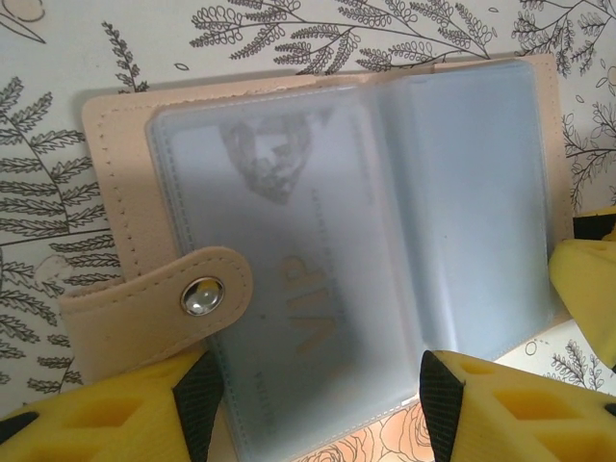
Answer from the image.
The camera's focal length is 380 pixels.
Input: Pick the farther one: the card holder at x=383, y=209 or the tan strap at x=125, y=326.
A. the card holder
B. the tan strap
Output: A
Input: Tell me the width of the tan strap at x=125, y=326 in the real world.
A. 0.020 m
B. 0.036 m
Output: A
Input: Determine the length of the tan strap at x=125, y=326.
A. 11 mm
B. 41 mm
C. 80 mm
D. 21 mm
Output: B
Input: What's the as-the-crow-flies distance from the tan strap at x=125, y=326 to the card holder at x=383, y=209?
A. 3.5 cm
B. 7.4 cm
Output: B
